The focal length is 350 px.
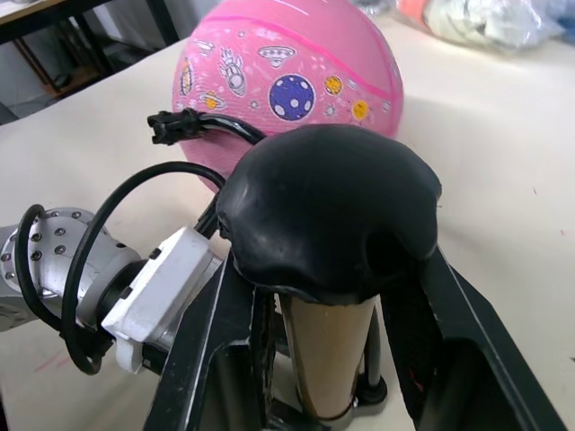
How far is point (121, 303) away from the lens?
0.151 meters

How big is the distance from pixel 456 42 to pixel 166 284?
50.0 cm

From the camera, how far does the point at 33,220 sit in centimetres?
19.9

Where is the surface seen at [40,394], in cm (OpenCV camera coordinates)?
(-17.1, 12.2, 23.6)

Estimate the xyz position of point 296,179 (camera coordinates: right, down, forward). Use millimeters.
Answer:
(1, -7, 63)

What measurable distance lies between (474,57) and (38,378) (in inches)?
21.70

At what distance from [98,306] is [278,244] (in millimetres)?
153

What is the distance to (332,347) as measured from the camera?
0.102 m

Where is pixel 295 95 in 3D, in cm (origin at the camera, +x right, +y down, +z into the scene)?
(0.3, -7.0, 20.3)

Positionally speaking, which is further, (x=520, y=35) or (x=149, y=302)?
(x=520, y=35)

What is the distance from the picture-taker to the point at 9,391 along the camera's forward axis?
0.795 feet

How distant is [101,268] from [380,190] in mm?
164

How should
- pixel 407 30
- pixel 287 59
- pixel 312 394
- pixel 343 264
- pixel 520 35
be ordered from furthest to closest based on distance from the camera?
pixel 407 30 → pixel 520 35 → pixel 287 59 → pixel 312 394 → pixel 343 264

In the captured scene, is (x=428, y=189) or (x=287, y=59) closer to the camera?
(x=428, y=189)

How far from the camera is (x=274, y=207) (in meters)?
0.062

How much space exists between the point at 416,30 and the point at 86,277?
540 millimetres

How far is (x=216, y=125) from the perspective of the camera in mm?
202

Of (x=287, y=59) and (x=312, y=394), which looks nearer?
(x=312, y=394)

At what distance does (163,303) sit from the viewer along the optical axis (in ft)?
0.456

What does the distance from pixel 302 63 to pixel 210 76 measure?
0.056 meters

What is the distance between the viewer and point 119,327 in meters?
0.140

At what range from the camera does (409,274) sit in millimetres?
64

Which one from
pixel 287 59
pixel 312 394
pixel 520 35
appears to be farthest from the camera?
pixel 520 35
